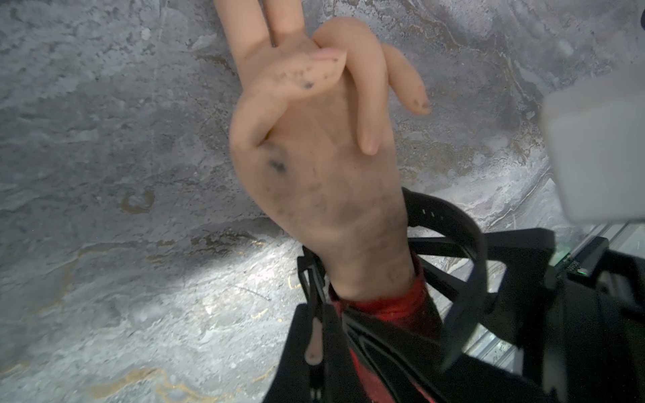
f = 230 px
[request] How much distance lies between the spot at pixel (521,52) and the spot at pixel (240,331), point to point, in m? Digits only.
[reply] 0.339
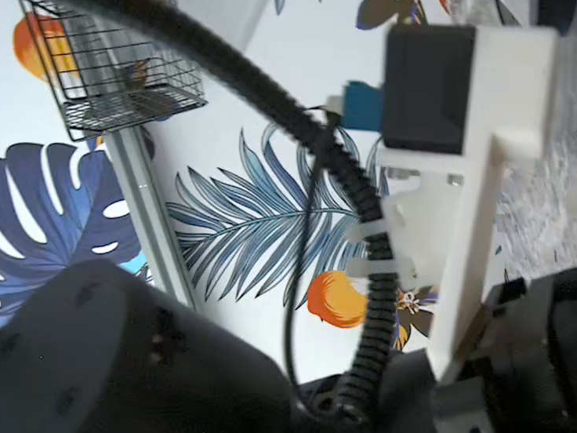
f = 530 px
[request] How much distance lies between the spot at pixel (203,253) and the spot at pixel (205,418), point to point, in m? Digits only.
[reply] 0.511
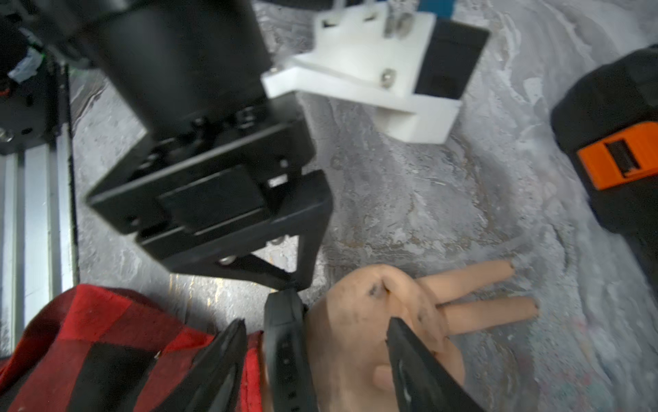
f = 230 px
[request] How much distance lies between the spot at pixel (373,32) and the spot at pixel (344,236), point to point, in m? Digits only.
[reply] 0.150
